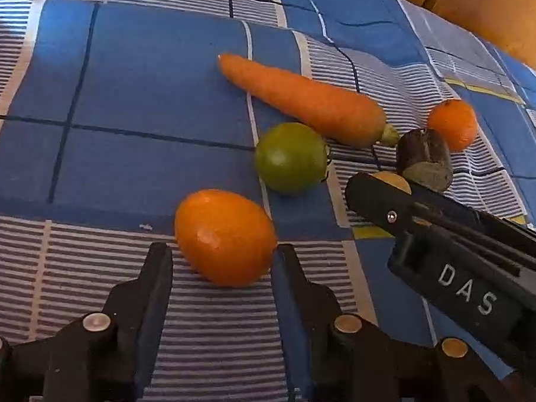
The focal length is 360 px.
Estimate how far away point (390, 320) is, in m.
0.14
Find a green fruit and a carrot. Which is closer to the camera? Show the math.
Green fruit: at (291, 157), depth: about 15.9 cm
Carrot: at (308, 101), depth: about 19.5 cm
Comparison: 15.9 < 19.5
Answer: green fruit
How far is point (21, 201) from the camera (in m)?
0.14
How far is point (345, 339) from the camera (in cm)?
7.1
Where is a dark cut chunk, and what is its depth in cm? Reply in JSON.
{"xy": [425, 160], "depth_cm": 17.3}
